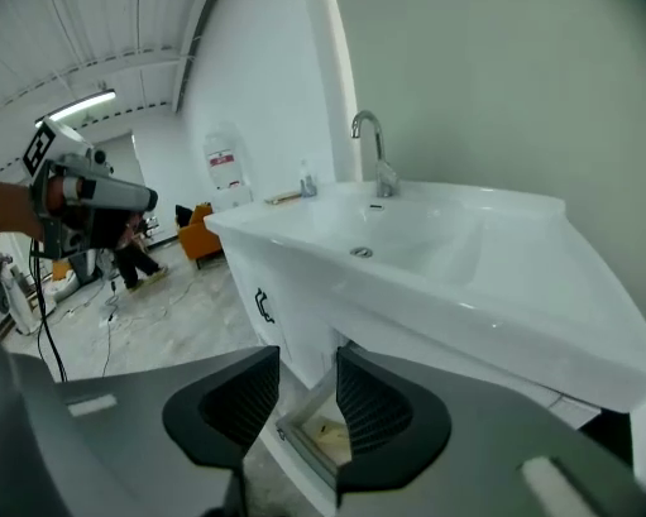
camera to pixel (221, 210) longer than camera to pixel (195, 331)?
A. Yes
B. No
A.

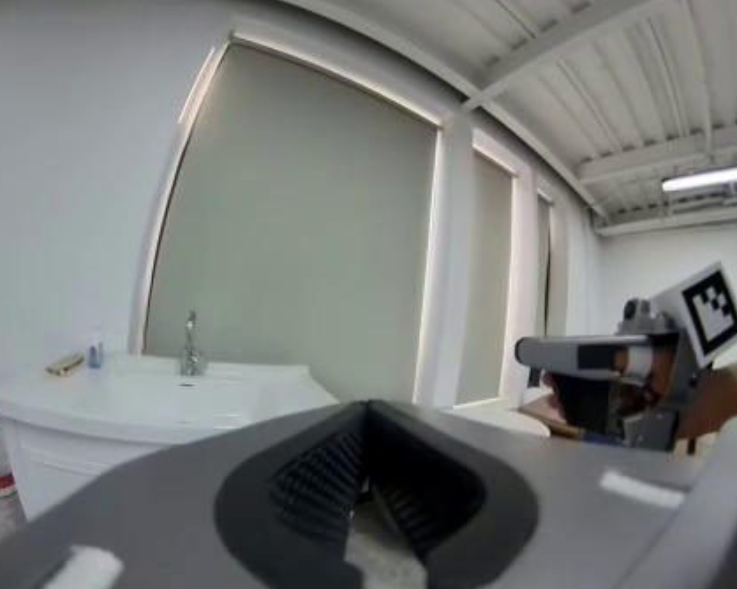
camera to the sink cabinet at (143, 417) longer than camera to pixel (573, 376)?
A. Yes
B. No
A.

